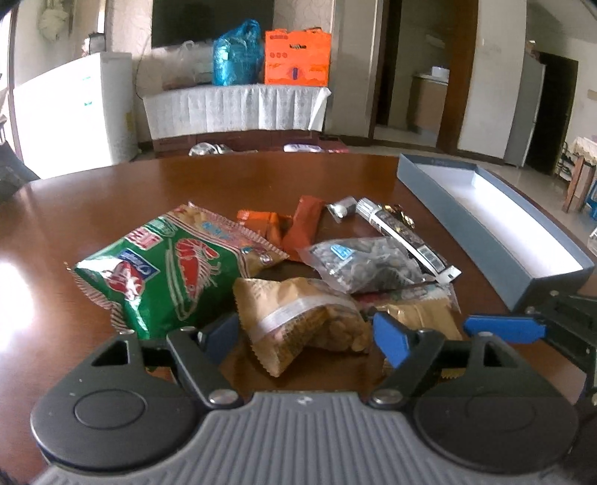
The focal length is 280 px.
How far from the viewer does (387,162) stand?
47.0 cm

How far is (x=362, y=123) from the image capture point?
1.993m

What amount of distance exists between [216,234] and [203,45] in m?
1.921

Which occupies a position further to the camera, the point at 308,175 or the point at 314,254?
the point at 308,175

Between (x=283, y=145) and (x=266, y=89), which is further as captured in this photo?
(x=283, y=145)

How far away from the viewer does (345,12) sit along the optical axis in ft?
4.664

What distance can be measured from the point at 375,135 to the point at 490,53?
1508 mm

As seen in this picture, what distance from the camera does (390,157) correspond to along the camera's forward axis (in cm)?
49.0

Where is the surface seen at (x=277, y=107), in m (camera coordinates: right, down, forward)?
(-0.136, -0.861, 1.533)

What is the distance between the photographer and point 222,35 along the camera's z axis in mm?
1402

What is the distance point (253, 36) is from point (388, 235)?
167.8 cm

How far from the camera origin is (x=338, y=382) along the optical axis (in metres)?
0.153

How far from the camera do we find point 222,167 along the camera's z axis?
406 millimetres

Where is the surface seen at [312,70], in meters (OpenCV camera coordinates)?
(0.079, -1.067, 1.410)

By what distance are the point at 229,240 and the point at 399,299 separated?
13.8 cm

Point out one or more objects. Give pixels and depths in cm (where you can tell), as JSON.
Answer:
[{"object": "brown table", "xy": [224, 179], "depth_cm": 37.0}, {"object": "tan nut packet", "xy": [306, 325], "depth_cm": 14.9}, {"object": "white fridge", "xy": [75, 116]}, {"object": "cloth-covered sideboard", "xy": [235, 108], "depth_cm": 150.4}, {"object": "long black bar", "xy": [407, 235], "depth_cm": 25.5}, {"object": "green shrimp-cracker bag", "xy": [164, 272], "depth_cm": 16.2}]

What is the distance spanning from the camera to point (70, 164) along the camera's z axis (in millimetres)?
1244

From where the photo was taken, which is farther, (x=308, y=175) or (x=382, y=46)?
(x=382, y=46)
